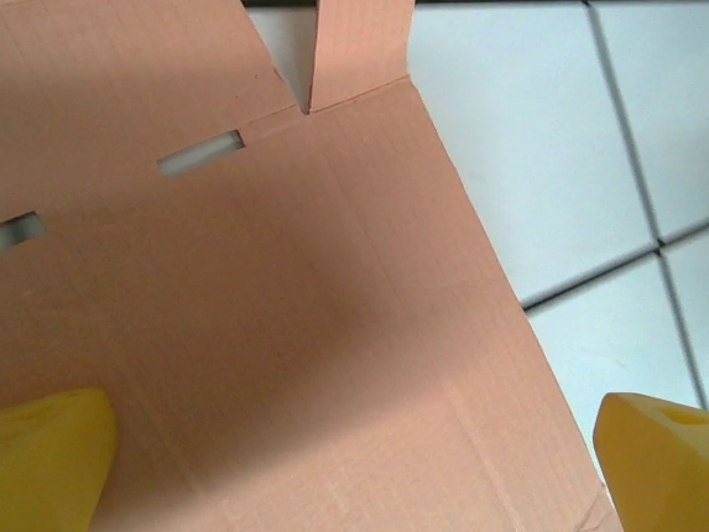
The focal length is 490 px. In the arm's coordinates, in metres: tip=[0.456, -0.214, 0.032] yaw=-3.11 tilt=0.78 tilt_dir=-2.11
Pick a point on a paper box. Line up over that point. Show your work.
Paper box: pixel (292, 312)
Where the gripper would land: (309, 400)
Gap right in the picture ≈ -0.004 m
Gap up in the picture ≈ 0.020 m
Picture right, in the arm's axes = (cos(yaw), sin(yaw)) = (cos(-3.11), sin(-3.11)) = (-1.000, -0.032)
Picture up, in the arm's axes = (-sin(yaw), cos(yaw)) = (0.032, -1.000)
Move = gap right × picture right + gap up × picture up = -0.004 × (-1.000, -0.032) + 0.020 × (0.032, -1.000) = (0.005, -0.020) m
New position = tip + move = (0.456, -0.214) + (0.005, -0.020) = (0.461, -0.234) m
Length of the move = √(0.005² + (-0.020)²) = 0.021 m
Lined up to begin with (within 0.02 m)? 0.021 ≥ 0.02, so no
